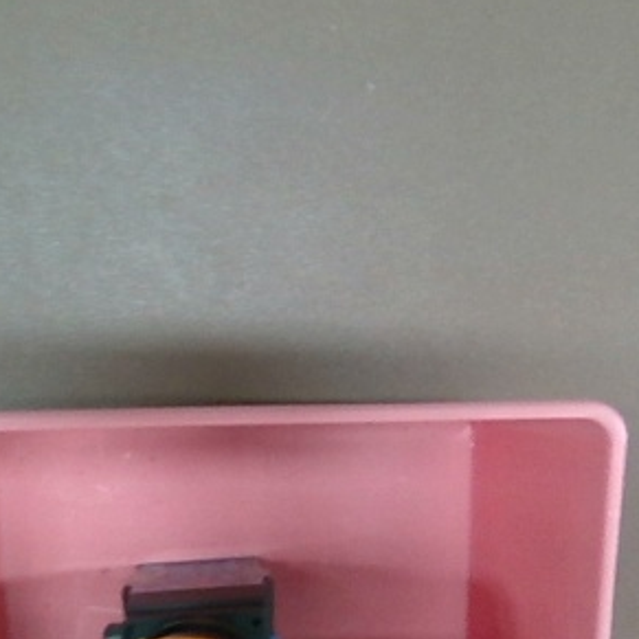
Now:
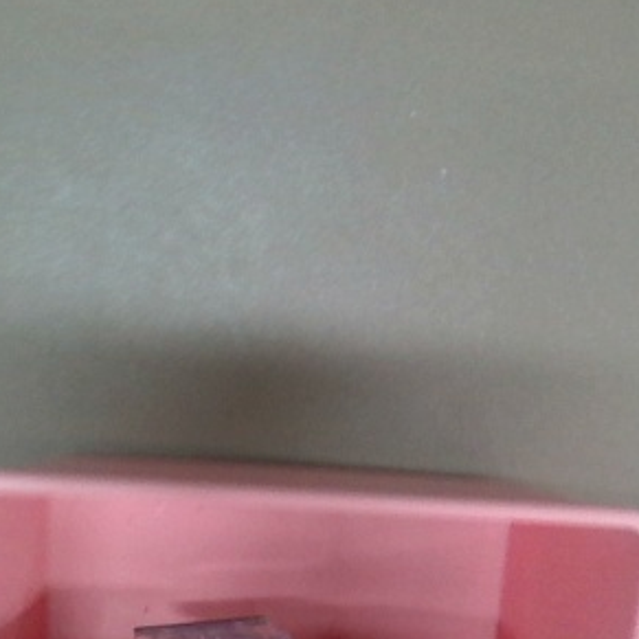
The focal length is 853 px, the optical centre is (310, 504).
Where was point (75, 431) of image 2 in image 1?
[15, 388]
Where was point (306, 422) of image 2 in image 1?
[254, 359]
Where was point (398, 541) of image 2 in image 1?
[360, 475]
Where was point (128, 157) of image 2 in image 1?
[41, 95]
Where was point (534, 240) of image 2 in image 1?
[471, 151]
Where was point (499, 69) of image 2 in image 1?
out of view
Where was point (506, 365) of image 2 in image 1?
[454, 284]
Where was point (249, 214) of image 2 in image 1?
[173, 146]
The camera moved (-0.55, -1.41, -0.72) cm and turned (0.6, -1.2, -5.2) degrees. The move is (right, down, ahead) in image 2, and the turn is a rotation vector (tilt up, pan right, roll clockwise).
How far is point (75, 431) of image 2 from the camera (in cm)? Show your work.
In image 1: (15, 388)
Lens distortion: small
Without the rotation = (15, 388) rotated by (-0.6, 1.2, 5.2) degrees = (46, 373)
Disparity in y = 373 - 431 = -58 px
Pixels from centre = 373 - 504 = -131 px
Depth = (focal length * move down - pixels from centre * move ahead) / disparity = (853 * (-1.41) - (-131) * (-0.72)) / (-58) = (-1202.73 - 94.32) / (-58) = -1297.05 / (-58) = 22.4 cm
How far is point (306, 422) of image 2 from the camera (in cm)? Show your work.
In image 1: (254, 359)
Lens distortion: small
Without the rotation = (254, 359) rotated by (-0.6, 1.2, 5.2) degrees = (285, 365)
Disparity in y = 365 - 422 = -57 px
Pixels from centre = 365 - 504 = -139 px
Depth = (focal length * move down - pixels from centre * move ahead) / disparity = (853 * (-1.41) - (-139) * (-0.72)) / (-57) = (-1202.73 - 100.08) / (-57) = -1302.81 / (-57) = 22.9 cm
